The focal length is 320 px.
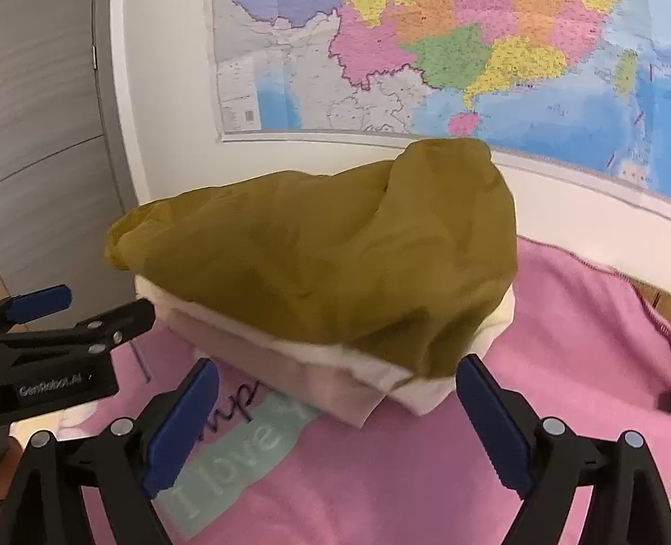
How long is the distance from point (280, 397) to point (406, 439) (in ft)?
0.36

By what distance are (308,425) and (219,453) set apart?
7.3 centimetres

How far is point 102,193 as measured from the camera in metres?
1.03

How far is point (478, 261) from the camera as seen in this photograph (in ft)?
0.64

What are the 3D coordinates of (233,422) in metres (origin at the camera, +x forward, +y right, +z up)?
(0.234, -0.082, -0.121)

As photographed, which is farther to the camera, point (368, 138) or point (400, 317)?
point (368, 138)

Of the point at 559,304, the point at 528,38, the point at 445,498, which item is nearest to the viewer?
the point at 445,498

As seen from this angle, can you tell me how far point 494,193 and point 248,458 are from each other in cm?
27.9

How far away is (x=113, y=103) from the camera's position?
91.8 centimetres

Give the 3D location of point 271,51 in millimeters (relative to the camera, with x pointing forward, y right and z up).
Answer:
(443, -106, 367)

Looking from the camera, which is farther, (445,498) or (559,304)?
(559,304)

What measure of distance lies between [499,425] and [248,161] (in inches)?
25.29

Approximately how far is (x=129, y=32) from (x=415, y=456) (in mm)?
1359

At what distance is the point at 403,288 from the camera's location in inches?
6.62

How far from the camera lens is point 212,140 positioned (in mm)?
671

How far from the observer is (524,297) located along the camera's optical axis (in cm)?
32.9

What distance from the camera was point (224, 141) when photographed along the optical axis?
0.64 metres

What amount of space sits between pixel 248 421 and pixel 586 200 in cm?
39.5

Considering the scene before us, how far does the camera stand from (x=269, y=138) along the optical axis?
0.55 metres

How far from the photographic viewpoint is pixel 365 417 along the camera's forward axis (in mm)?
223

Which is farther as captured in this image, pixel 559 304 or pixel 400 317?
pixel 559 304

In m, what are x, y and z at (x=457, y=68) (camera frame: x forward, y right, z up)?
(0.294, 0.138, 0.229)

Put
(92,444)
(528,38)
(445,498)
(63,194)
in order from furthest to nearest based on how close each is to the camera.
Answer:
(63,194), (528,38), (445,498), (92,444)
